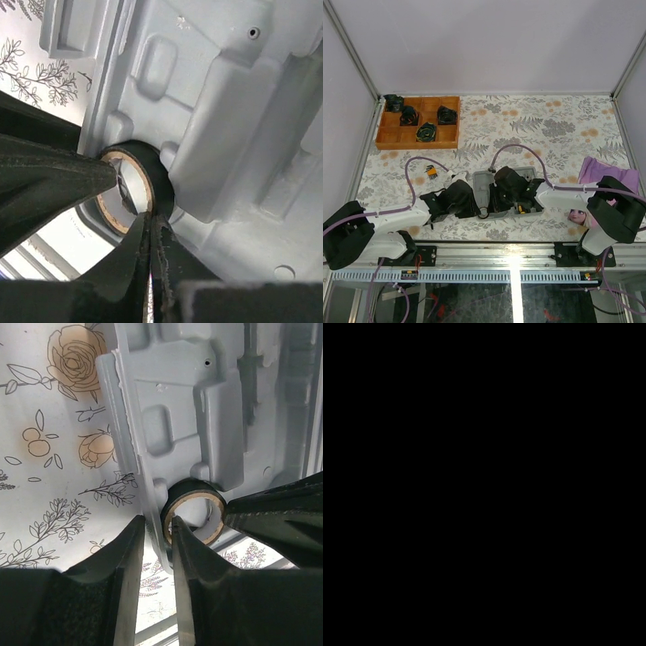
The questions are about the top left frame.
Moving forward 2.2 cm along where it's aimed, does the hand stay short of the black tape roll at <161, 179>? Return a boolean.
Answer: false
